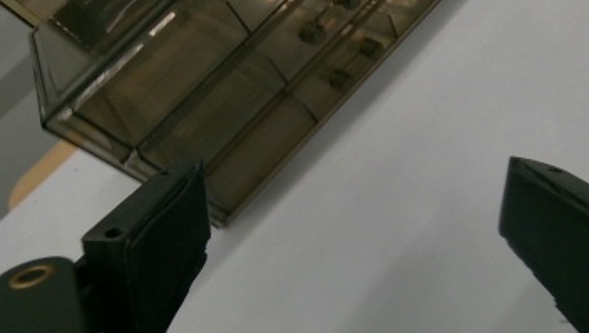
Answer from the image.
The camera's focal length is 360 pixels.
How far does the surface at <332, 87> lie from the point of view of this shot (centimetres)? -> 20.4 cm
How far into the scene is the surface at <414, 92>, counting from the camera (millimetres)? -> 193 mm
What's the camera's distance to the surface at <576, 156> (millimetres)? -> 139 mm
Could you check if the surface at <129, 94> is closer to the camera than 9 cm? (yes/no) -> no
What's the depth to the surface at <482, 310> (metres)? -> 0.130 m
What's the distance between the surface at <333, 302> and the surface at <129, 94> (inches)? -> 4.8 in
